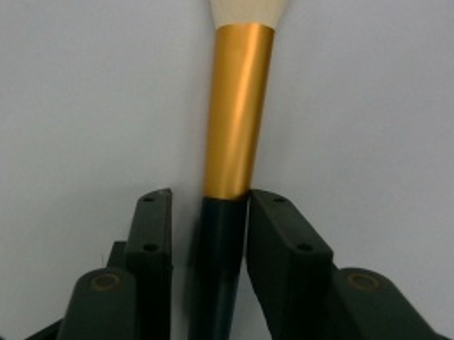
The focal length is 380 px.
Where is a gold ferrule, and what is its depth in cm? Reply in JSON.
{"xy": [244, 39], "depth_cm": 8.7}
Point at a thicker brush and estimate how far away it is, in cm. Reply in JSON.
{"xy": [249, 6], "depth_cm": 8.8}
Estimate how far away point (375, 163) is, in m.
0.121
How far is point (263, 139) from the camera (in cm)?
11.6
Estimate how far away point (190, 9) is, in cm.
11.1
